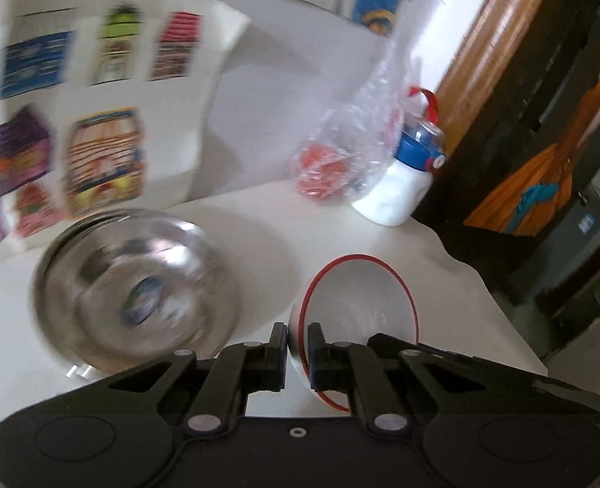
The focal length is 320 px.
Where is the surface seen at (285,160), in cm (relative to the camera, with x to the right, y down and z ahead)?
(-1.9, -11.2, 41.6)

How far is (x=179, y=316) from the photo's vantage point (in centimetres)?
23.1

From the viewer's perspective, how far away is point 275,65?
292 mm

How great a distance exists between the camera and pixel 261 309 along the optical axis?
0.917ft

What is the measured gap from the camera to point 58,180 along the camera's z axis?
8.08 inches

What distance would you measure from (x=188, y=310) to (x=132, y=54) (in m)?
0.207

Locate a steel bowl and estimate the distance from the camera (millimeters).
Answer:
(137, 285), 236 millimeters

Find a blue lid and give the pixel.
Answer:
(413, 151)

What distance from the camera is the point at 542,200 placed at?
2.729 ft

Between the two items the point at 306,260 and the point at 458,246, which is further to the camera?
the point at 458,246

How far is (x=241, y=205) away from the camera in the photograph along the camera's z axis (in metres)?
0.368

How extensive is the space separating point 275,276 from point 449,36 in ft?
1.457

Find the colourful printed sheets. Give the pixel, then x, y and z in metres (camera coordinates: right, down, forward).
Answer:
(82,110), at (-0.167, -0.104, 0.186)

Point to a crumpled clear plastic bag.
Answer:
(349,148)

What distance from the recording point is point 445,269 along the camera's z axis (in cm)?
42.9

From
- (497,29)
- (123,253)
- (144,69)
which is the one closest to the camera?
(144,69)

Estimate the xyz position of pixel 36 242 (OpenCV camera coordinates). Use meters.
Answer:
(-0.242, -0.004, 0.218)

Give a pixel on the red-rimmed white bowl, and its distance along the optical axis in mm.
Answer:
[358, 297], 170 mm

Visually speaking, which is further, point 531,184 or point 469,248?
point 469,248

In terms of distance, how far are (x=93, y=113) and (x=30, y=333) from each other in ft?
0.587

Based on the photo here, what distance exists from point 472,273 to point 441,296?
4.39 inches

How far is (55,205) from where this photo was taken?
8.49 inches
